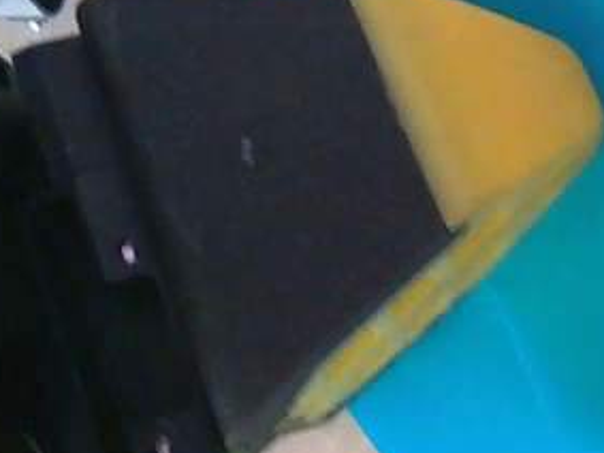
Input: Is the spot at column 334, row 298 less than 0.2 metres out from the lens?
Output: yes
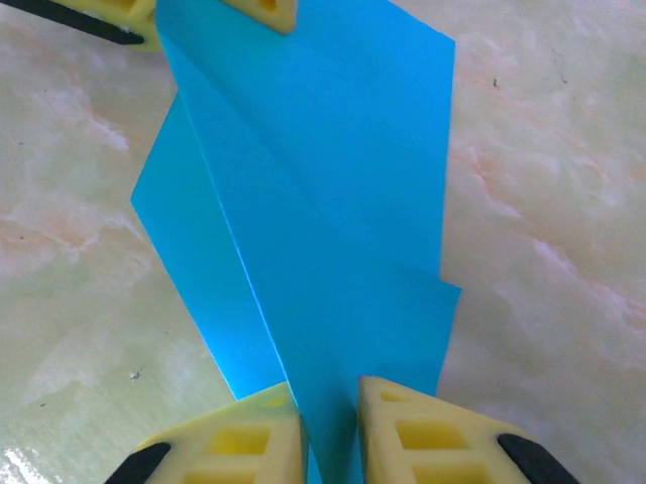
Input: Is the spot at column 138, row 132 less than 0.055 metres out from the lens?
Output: no
